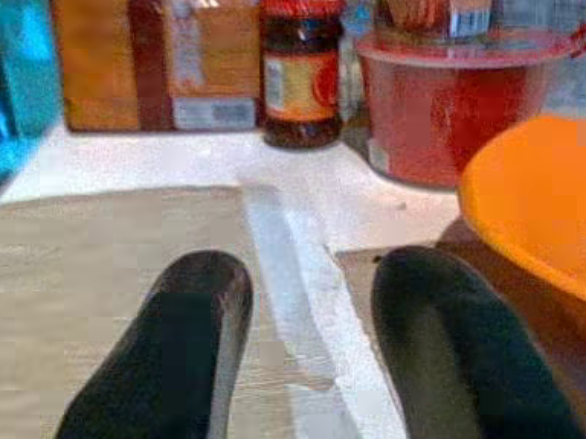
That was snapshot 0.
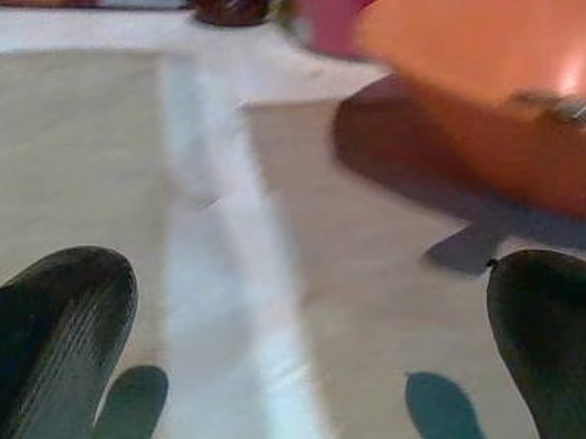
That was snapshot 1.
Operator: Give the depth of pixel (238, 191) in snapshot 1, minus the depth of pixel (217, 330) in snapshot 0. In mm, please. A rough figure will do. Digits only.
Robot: 172
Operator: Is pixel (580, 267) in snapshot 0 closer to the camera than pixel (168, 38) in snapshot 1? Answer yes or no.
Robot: yes
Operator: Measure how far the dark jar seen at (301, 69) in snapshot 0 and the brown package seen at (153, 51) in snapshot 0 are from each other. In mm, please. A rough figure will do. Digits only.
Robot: 122
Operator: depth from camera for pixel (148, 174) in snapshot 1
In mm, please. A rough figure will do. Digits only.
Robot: 253
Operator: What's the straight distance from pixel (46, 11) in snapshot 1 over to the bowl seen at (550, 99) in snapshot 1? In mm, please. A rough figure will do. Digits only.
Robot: 442
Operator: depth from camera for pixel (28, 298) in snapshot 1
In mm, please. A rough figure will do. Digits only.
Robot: 76
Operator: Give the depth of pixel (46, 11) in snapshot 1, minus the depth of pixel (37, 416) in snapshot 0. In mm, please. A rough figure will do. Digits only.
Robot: 266
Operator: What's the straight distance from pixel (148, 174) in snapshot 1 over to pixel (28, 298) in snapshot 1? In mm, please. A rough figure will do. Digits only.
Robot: 181
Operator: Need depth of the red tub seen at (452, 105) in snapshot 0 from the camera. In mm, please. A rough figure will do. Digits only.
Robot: 368
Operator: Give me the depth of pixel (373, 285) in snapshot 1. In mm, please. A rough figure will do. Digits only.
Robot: 195
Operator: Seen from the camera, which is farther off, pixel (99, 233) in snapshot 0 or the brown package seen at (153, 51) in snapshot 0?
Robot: brown package seen at (153, 51) in snapshot 0
